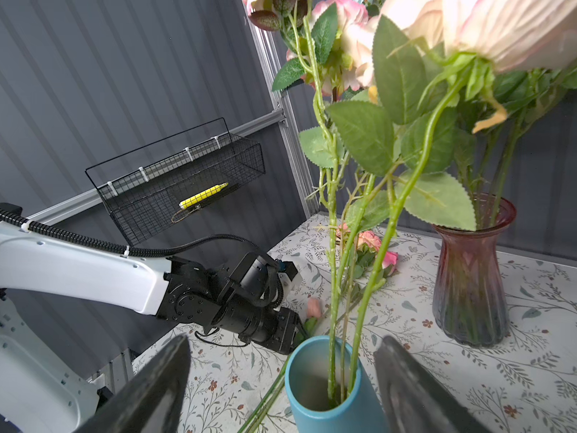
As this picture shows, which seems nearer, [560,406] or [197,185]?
[560,406]

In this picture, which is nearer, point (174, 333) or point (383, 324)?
point (383, 324)

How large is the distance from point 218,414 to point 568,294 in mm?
637

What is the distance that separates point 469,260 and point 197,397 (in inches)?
20.71

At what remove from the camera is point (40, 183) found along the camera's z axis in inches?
20.30

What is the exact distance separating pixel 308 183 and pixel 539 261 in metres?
0.670

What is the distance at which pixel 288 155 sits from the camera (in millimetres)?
928

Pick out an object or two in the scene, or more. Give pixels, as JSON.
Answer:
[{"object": "dark glass vase", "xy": [469, 285]}]

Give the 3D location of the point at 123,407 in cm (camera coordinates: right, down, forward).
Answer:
(-4.1, 4.4, 6.0)

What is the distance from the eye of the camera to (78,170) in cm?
55.1

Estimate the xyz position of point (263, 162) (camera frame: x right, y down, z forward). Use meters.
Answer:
(-0.072, -0.143, 0.687)

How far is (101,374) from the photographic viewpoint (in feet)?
2.010

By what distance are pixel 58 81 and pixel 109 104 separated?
9.1cm

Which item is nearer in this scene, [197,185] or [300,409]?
[300,409]

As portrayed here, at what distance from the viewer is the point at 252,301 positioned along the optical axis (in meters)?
0.349

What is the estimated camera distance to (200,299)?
0.312 meters

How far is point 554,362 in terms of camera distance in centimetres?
35.3

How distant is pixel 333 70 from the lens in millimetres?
214
